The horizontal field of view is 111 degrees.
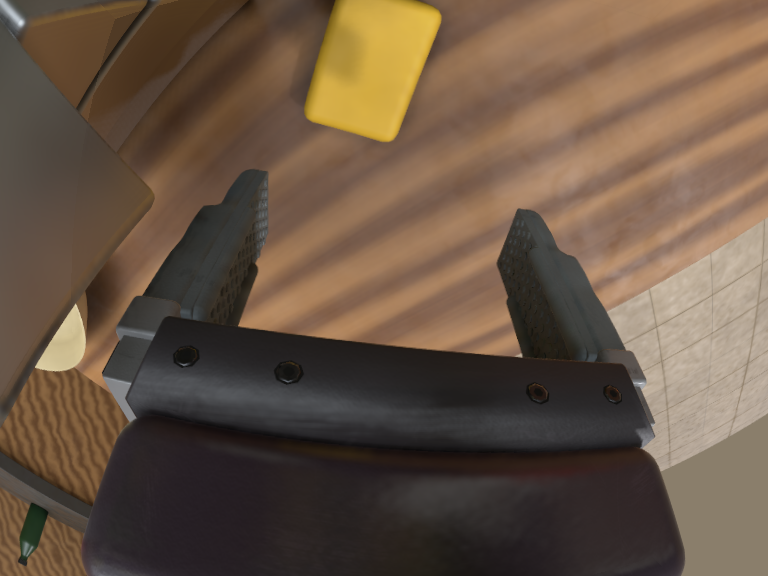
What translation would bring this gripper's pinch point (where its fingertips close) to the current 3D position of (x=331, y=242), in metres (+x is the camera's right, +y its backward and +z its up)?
(-0.043, -0.152, 0.008)

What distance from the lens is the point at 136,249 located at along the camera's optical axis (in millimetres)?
304

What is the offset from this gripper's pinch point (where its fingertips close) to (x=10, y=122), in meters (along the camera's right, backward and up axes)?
(-0.071, 0.106, 0.003)

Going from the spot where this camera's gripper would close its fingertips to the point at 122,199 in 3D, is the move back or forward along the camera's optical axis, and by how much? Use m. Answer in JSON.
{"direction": "back", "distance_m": 0.084}

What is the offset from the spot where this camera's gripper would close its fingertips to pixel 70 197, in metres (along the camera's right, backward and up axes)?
(-0.060, 0.096, -0.010)

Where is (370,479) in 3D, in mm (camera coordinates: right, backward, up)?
(-2, -49, -26)

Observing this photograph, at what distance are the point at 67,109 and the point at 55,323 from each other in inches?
1.85

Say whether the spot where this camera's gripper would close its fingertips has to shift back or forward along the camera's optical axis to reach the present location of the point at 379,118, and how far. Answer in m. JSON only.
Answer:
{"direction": "forward", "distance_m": 0.068}

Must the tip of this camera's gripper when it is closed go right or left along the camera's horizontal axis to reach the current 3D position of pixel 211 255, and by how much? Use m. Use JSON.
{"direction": "left", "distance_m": 0.047}

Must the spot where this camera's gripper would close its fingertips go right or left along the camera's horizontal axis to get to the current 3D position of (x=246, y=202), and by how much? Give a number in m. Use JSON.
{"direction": "left", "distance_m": 0.046}

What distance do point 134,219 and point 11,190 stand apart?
2.7 cm

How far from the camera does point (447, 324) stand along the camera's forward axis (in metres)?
0.361

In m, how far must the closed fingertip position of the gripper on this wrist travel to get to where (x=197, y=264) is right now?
0.080

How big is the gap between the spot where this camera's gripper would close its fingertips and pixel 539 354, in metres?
0.075

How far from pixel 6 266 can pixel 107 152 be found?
0.036 metres

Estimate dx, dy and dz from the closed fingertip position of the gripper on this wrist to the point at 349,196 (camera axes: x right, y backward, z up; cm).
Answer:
(-2.7, -12.6, 3.8)

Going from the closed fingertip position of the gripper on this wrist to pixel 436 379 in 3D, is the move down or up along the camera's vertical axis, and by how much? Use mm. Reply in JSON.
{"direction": "down", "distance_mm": 42}

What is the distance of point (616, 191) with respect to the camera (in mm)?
268

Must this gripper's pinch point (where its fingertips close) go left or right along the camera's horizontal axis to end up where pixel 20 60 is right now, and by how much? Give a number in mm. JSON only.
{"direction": "left", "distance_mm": 79}

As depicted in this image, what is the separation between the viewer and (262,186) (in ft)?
0.434
